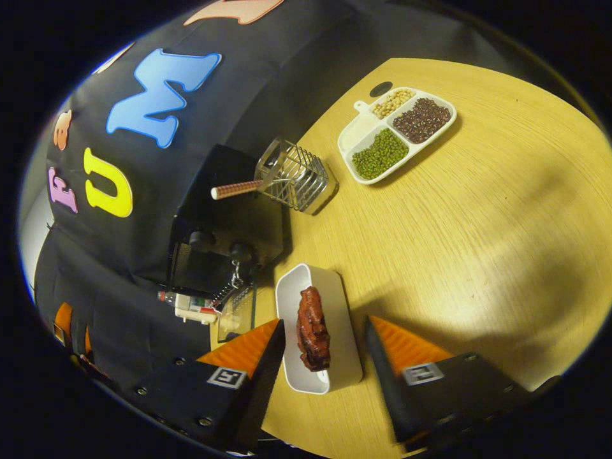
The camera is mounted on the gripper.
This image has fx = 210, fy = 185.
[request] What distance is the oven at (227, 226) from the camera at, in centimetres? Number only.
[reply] 28.8
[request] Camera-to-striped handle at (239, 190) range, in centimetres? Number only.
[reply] 23.3
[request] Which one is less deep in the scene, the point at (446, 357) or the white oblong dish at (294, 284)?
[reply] point at (446, 357)
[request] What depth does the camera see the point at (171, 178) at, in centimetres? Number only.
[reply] 54.5
